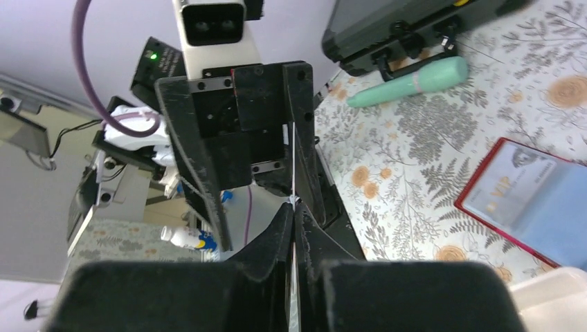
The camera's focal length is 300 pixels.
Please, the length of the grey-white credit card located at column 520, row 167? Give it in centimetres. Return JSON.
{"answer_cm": 9.6}
